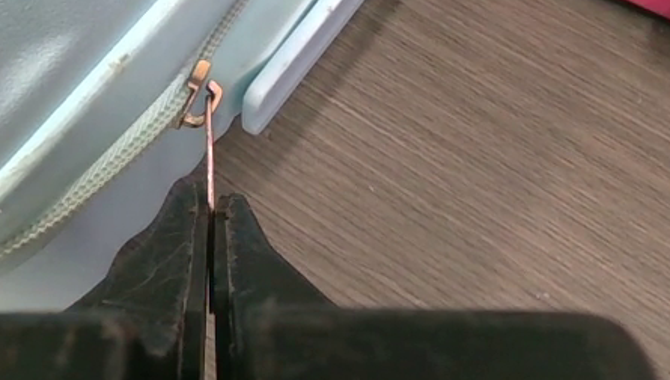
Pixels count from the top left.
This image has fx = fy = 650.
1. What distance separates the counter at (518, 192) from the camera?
About 273 millimeters.
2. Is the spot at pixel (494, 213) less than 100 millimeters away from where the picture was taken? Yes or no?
No.
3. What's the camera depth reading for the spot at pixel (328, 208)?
About 258 millimeters.
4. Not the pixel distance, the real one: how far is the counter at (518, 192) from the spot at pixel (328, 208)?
About 76 millimeters.
